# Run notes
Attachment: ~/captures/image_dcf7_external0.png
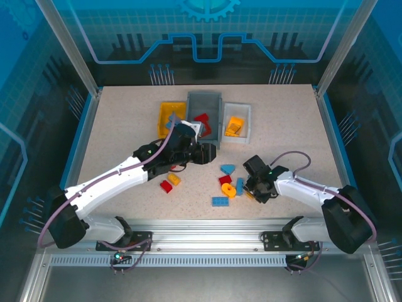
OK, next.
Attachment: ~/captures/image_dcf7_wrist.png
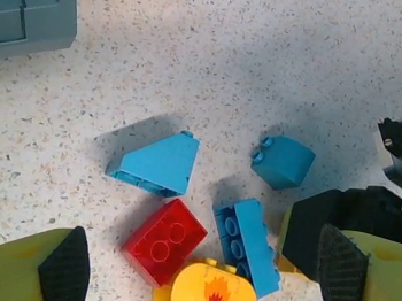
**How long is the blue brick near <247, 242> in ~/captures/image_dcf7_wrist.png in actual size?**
6.3 cm.

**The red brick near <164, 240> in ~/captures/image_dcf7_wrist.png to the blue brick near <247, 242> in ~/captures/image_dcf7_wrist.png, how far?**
5.7 cm.

